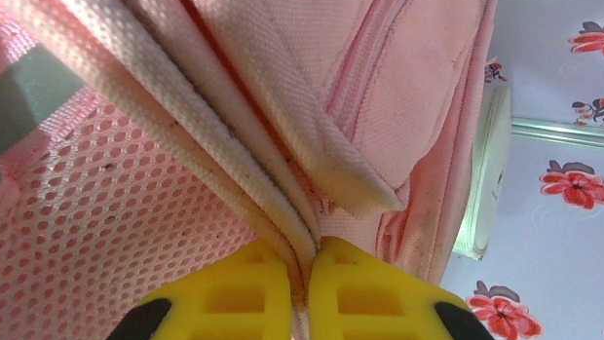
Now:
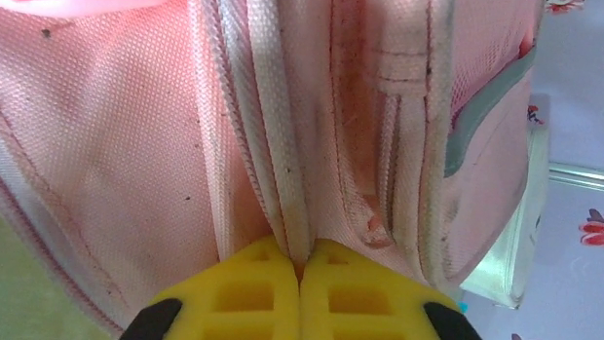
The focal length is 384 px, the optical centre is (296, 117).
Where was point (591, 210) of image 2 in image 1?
[551, 162]
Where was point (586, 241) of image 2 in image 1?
[546, 190]
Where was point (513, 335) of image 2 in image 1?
[478, 282]
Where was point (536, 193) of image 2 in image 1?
[498, 151]
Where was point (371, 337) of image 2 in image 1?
on the gripper
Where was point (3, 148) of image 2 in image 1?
out of view
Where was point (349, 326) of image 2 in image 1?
on the gripper
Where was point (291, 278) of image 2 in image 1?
on the gripper
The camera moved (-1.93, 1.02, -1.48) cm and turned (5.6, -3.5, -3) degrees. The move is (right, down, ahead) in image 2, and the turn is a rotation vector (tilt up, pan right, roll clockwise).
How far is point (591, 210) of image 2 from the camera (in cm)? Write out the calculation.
Match in image 1: (551, 162)
Lens distortion: small
Without the rotation = (551, 162) rotated by (-5.6, 3.5, 3) degrees = (588, 218)
Parallax in y = 218 − 210 = 8 px, too small to triangulate
Estimated depth ≈ 72.0 cm
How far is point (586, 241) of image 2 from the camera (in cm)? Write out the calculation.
Match in image 1: (546, 190)
Lens distortion: small
Without the rotation = (546, 190) rotated by (-5.6, 3.5, 3) degrees = (583, 249)
Parallax in y = 249 − 241 = 8 px, too small to triangulate
Estimated depth ≈ 69.9 cm
